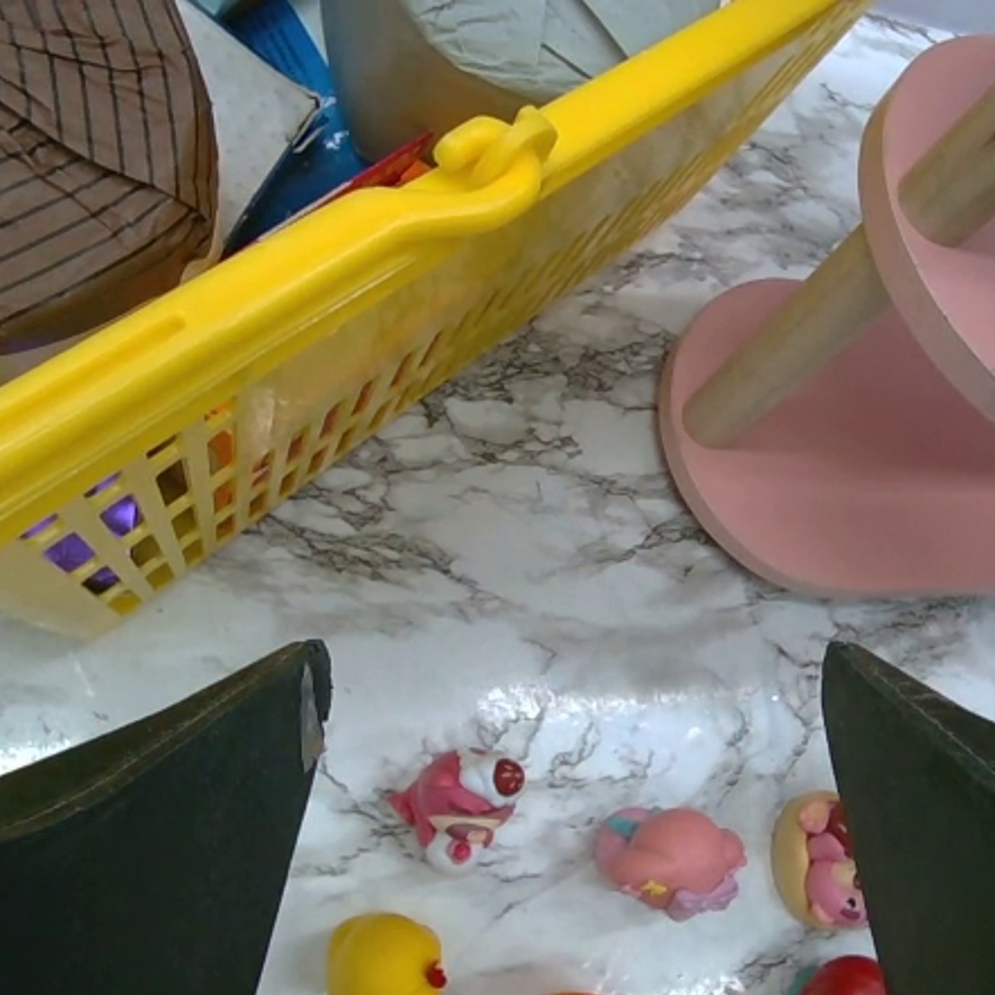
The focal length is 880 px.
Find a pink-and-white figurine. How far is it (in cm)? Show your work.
Location: (464, 793)
Edge pixels: (433, 762), (493, 837)
Size in the image = √((493 - 433)² + (837 - 762)²) = 96 px
Actual size ≈ 3.7 cm
Depth = focal length · actual size / size in the image = 880 · 3.7 / 96 = 33.9 cm
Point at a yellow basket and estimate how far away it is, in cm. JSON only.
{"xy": [214, 399], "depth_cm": 15.9}
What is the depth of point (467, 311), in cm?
31.3
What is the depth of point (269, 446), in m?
0.27
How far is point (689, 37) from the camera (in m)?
0.22
